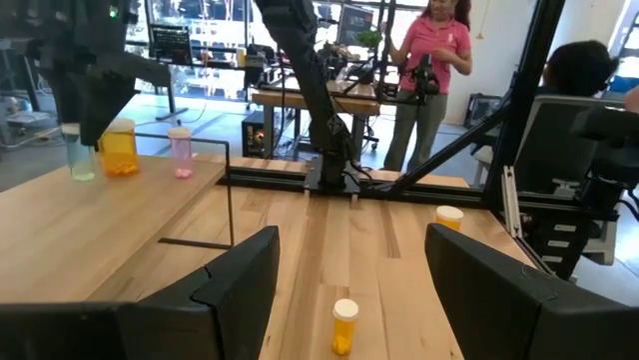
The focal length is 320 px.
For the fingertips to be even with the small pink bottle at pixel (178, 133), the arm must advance 30.0 centimeters.
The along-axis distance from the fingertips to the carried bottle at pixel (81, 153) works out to 23.7 centimeters.
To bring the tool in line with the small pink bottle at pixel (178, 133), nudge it left.
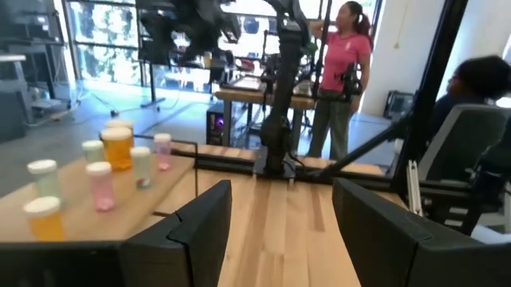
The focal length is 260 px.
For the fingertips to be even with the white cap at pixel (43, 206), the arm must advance 11.2 centimeters.
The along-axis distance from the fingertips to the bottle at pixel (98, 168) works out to 19.3 centimeters.
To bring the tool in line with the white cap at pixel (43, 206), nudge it left.
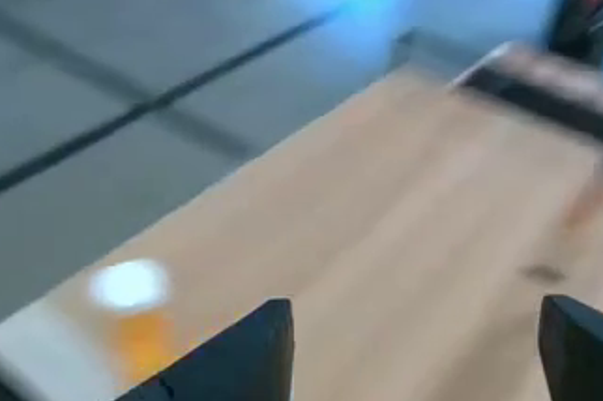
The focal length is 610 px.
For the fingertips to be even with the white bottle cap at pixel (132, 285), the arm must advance 14.9 centimeters.
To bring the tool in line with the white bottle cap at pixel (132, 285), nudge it left.
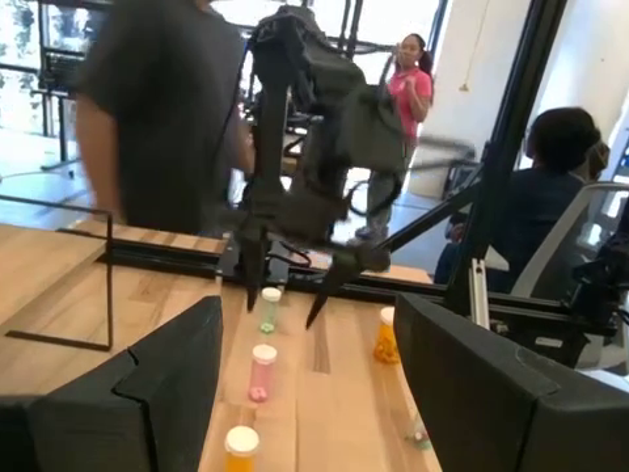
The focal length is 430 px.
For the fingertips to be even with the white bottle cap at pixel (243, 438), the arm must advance 17.7 centimeters.
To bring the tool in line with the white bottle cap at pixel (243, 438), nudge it left.
